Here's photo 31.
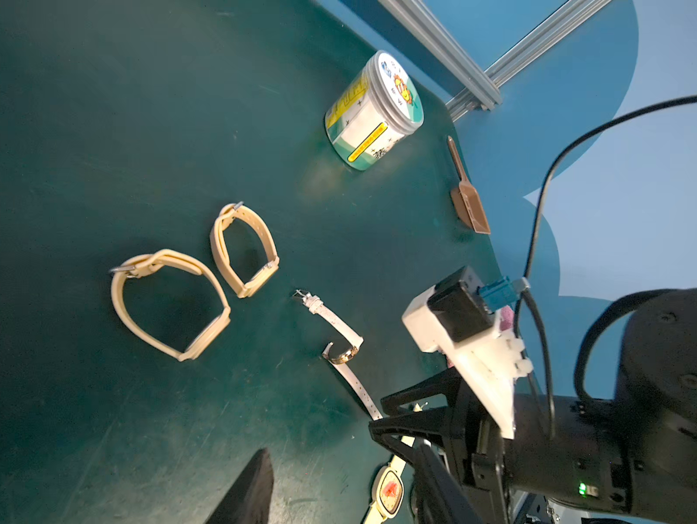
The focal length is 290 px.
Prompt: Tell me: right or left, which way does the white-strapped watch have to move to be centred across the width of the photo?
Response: Right

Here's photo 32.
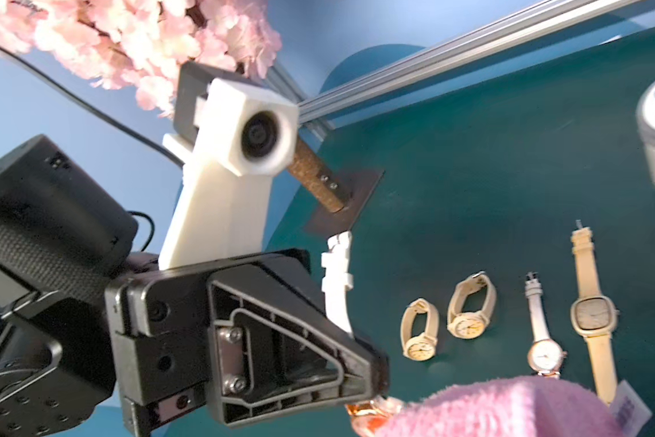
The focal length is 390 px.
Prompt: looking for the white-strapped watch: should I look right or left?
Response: Right

